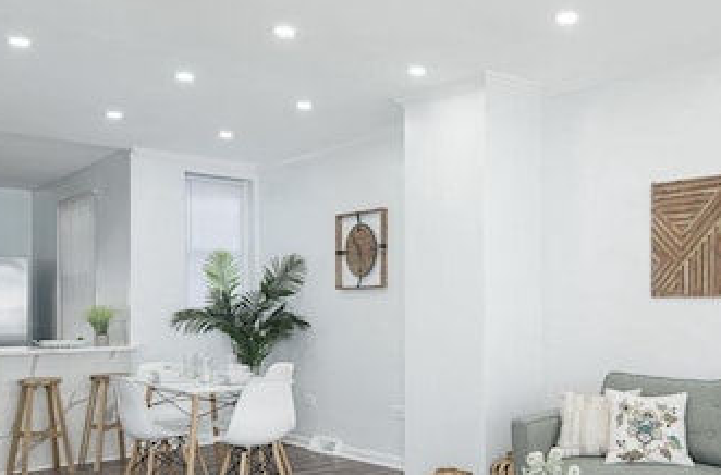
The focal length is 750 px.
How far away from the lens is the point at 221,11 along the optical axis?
3.99 meters

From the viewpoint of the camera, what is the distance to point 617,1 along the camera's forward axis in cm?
361

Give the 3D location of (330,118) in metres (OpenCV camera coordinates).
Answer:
(-0.21, -0.93, 6.11)

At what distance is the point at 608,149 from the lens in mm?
4599

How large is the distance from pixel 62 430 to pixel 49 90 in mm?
2796

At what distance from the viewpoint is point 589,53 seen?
435cm

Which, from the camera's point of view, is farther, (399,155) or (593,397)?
(399,155)

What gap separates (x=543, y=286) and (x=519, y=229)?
0.43 meters

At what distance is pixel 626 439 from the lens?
371 centimetres

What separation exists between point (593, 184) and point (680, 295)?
940mm

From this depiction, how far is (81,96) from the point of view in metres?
5.71

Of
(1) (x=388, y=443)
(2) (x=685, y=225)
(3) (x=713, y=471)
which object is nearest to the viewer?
(3) (x=713, y=471)

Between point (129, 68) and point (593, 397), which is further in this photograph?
point (129, 68)

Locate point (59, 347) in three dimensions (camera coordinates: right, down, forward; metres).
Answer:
(-2.64, 1.01, 7.22)

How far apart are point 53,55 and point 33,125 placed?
2.00m

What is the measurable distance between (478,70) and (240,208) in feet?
13.3

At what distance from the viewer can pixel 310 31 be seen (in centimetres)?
420

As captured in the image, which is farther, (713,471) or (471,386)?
(471,386)

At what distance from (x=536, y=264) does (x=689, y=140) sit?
1.30 metres

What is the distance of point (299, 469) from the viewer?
623 cm

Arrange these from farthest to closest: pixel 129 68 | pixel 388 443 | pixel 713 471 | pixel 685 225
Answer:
1. pixel 388 443
2. pixel 129 68
3. pixel 685 225
4. pixel 713 471

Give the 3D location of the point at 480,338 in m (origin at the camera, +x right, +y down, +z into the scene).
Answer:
(0.76, 0.64, 4.64)

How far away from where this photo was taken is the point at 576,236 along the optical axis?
476 cm
